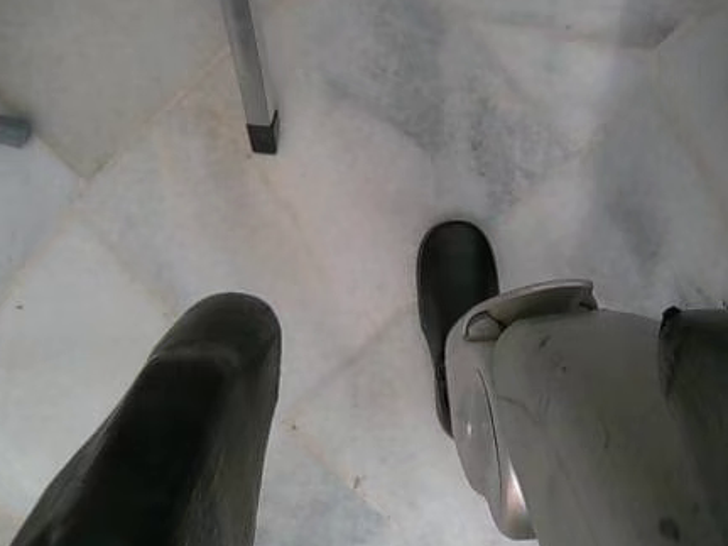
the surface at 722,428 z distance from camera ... 3 inches
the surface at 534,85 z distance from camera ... 23 inches
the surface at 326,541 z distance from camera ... 26 inches
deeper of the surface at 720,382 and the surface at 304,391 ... The surface at 304,391
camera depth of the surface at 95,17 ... 24 inches
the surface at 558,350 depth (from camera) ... 9 inches
